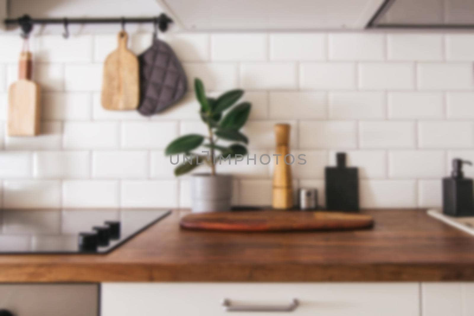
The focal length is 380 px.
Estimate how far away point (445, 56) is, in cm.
128.4
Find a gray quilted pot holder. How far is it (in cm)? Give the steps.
Pixel: (160, 78)
Opposite edges: (156, 112), (162, 41)
Span in the image = √((162 − 156)² + (112 − 41)²) = 71 px
Physical span ≈ 23.7 cm
Depth = focal length × physical span / span in the image = 380 × 23.7 / 71 = 126.8 cm
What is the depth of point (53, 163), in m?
1.312
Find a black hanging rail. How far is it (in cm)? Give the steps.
Pixel: (123, 20)
Opposite edges: (3, 22), (171, 20)
Span in the image = √((171 − 3)² + (22 − 20)²) = 168 px
Physical span ≈ 56.7 cm
Depth = focal length × physical span / span in the image = 380 × 56.7 / 168 = 128.2 cm
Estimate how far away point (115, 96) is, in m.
1.281
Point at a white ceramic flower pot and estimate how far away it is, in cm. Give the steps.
Pixel: (211, 192)
Opposite edges: (191, 196), (232, 188)
Span in the image = √((232 − 191)² + (196 − 188)²) = 42 px
Physical span ≈ 12.5 cm
Depth = focal length × physical span / span in the image = 380 × 12.5 / 42 = 113.1 cm
